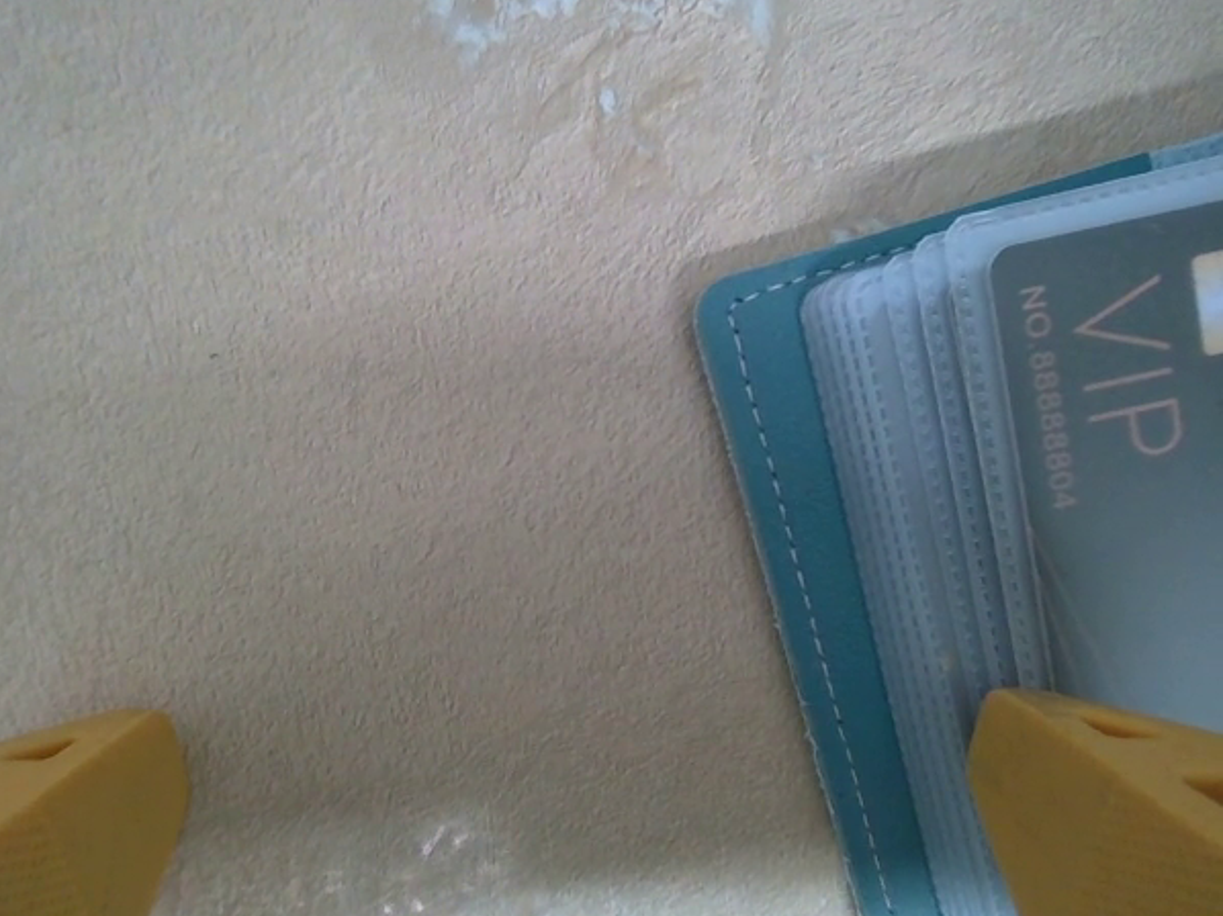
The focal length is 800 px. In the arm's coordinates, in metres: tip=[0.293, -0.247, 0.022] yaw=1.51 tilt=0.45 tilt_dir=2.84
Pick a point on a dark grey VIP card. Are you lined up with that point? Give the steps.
Dark grey VIP card: pixel (1111, 309)
Where the gripper would land: (561, 715)
Error right in the picture ≈ 0.059 m
Error up in the picture ≈ 0.050 m
Picture right, in the arm's axes = (cos(yaw), sin(yaw)) = (cos(1.51), sin(1.51)) = (0.061, 0.998)
Picture up, in the arm's axes = (-sin(yaw), cos(yaw)) = (-0.998, 0.061)
Move = error right * picture right + error up * picture up = 0.059 * (0.061, 0.998) + 0.050 * (-0.998, 0.061) = (-0.046, 0.062) m
Target = tip + move = (0.293, -0.247) + (-0.046, 0.062) = (0.247, -0.185) m
Length of the move = sqrt((-0.046)^2 + 0.062^2) = 0.077 m
Lined up (within 0.02 m)? 0.077 >= 0.02, so no
